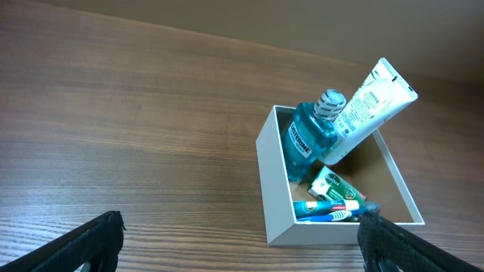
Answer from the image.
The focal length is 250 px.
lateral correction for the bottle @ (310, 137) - Right 96 mm.
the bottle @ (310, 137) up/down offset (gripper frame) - Down 80 mm.
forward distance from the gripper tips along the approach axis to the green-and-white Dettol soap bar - 256 mm.
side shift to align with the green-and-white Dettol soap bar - Right 145 mm.
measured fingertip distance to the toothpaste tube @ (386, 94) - 311 mm.
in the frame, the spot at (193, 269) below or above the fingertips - Below.
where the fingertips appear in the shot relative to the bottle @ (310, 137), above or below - Below.
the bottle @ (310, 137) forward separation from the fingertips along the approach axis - 240 mm.
